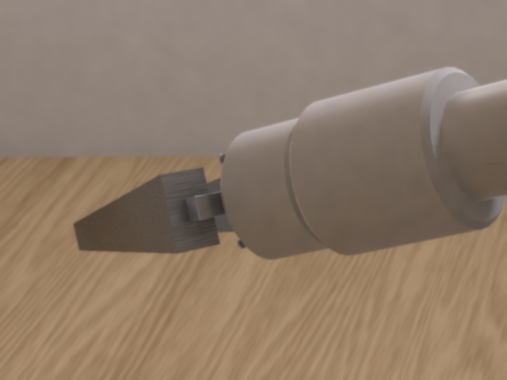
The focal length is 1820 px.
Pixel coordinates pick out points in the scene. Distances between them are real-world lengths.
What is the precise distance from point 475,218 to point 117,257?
2.03 m

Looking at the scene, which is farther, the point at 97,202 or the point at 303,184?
the point at 97,202

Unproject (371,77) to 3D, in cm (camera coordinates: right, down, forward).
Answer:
(19.5, -18.7, 302.3)

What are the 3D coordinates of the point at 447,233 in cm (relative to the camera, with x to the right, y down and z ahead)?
(8.2, 1.9, 77.6)

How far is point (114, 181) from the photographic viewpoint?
3009 millimetres

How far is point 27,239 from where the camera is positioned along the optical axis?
9.287 ft

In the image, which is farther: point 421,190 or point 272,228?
point 272,228

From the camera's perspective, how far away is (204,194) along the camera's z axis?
813mm

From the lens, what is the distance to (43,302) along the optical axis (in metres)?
2.65

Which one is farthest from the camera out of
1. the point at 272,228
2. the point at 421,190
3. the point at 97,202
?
the point at 97,202

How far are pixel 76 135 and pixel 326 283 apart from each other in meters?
0.61

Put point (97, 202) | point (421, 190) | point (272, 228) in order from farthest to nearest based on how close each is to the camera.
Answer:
point (97, 202) > point (272, 228) > point (421, 190)

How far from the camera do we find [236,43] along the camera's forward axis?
3001 mm

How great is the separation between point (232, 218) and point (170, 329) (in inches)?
69.98

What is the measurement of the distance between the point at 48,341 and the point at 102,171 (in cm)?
54.8

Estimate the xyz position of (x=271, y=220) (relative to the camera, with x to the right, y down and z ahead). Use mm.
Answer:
(8, 13, 805)

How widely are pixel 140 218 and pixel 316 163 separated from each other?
0.295 feet

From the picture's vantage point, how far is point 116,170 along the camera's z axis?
3047 mm

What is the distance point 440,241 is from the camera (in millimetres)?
2804

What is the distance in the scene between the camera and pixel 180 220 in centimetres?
80.4

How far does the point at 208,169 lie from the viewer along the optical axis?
9.988ft
